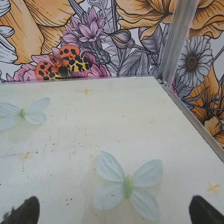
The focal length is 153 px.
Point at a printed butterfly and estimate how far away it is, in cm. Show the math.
Location: (60, 69)
Endpoints: (35, 73), (80, 55)
Size in pixels = √((80 − 35)² + (73 − 55)²) = 48 px
Physical size ≈ 13.1 cm
Distance from the camera = focal length × physical size / size in pixels = 153 × 13.1 / 48 = 41.8 cm
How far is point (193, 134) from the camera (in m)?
0.291
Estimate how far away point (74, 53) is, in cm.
40.7
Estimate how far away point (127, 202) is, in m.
0.197
